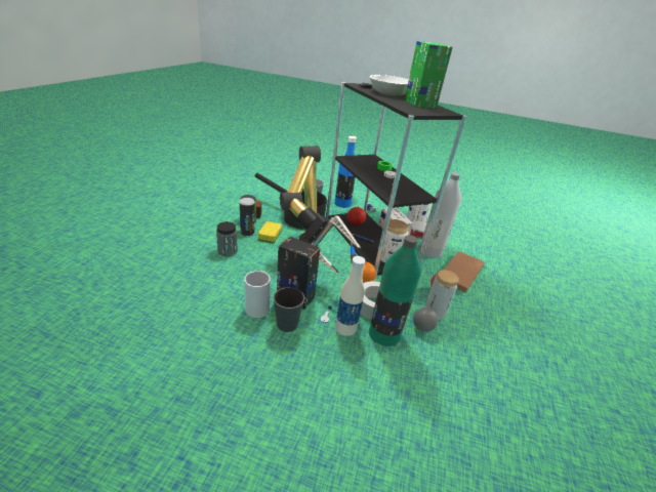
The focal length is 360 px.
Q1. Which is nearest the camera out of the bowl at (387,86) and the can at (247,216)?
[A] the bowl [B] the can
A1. A

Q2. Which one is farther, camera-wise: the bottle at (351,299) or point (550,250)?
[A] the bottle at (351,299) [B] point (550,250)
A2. B

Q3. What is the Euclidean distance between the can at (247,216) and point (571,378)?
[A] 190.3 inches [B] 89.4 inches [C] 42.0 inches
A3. C

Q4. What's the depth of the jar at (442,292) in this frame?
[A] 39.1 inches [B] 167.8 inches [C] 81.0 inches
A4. A

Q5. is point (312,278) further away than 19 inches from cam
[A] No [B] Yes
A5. B

